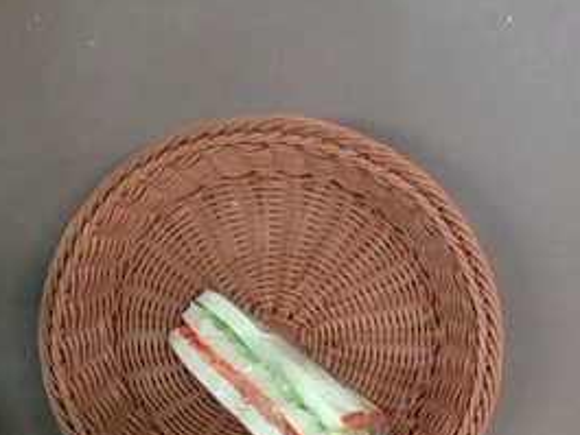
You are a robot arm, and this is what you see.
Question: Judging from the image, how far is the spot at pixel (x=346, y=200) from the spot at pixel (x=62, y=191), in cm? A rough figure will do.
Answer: Around 19 cm, point to point.

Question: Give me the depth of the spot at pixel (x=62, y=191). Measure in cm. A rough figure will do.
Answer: I'd estimate 58 cm.

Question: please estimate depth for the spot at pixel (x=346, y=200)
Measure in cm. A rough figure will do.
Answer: The camera is 56 cm from the spot at pixel (x=346, y=200).

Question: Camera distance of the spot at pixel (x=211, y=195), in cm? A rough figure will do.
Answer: 56 cm.

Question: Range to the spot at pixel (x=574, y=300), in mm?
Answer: Around 572 mm.

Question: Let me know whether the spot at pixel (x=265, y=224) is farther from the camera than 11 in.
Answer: Yes

